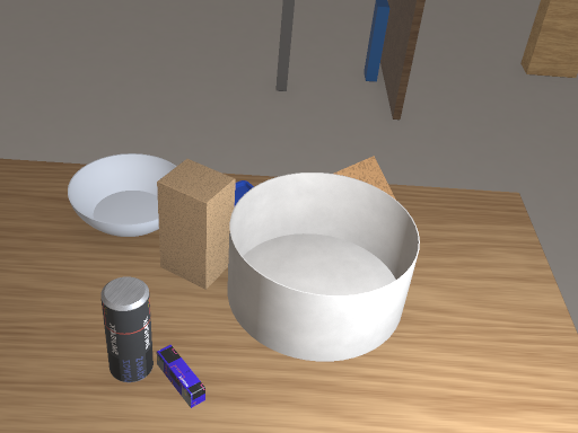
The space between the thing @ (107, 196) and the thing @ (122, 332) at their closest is 18.1 cm.
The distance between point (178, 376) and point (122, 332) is 9.3 cm.
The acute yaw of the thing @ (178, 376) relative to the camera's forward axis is 42°.
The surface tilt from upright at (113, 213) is 90°.
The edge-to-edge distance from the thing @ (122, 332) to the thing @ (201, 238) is 13.5 cm.
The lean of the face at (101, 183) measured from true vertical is 39°.
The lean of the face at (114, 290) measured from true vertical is 90°.
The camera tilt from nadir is 51°.
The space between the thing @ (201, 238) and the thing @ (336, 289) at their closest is 0.6 cm.
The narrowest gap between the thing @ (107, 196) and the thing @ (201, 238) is 2.0 cm.
